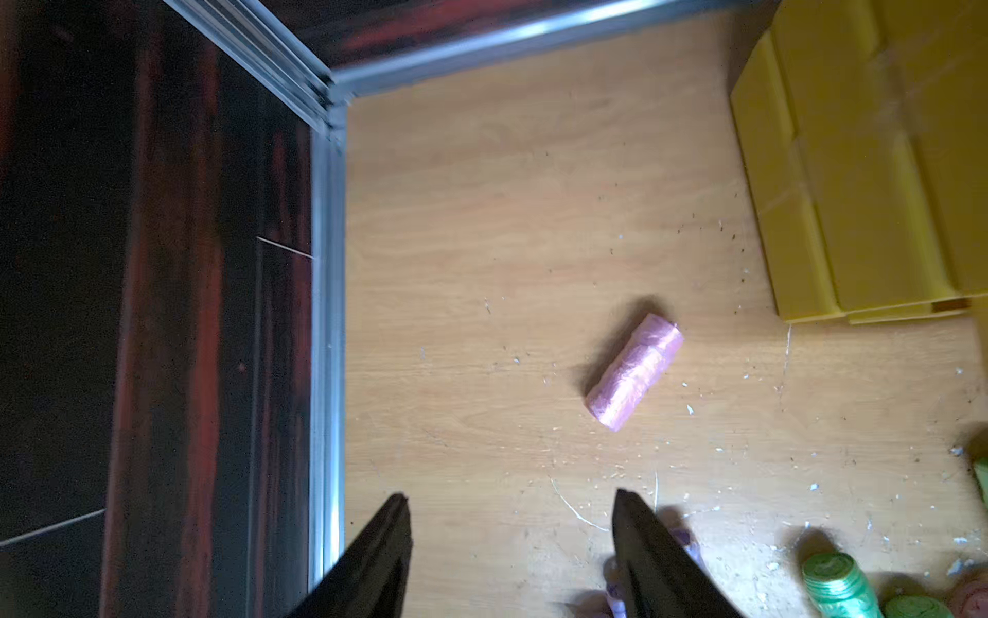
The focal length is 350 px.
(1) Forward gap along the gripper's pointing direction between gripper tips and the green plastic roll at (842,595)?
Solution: 2.9 inches
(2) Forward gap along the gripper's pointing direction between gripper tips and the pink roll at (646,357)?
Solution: 7.1 inches
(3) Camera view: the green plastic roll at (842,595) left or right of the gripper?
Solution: right
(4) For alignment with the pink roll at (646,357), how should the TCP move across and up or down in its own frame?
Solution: 4.6 inches right, 2.9 inches down
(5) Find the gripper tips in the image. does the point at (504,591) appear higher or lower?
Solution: lower
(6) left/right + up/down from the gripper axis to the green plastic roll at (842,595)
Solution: 9.6 inches right, 7.7 inches down
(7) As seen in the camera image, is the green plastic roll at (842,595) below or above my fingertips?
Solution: below
